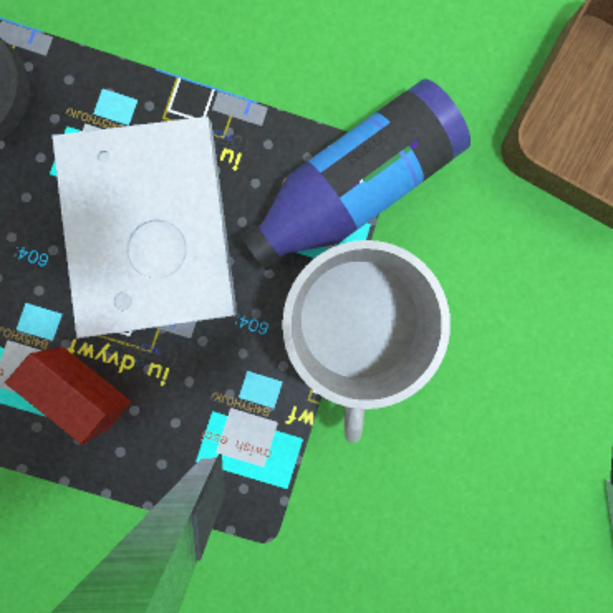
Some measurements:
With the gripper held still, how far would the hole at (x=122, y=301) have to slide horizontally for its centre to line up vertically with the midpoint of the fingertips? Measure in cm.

16

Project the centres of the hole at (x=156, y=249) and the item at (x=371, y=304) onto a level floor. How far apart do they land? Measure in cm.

15

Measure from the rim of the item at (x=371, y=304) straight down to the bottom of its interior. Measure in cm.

8

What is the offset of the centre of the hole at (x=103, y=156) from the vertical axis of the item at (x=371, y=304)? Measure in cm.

21

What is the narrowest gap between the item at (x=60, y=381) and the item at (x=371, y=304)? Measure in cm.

12

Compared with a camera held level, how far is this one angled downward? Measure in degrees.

88

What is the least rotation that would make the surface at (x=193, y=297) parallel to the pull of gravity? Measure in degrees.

90

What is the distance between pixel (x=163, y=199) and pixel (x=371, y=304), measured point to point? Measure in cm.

16

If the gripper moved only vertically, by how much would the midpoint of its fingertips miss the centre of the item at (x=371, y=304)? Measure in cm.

2

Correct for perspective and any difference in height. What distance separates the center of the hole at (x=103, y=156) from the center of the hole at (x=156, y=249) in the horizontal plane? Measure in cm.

7

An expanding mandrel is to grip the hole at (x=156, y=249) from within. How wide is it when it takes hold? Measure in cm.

4

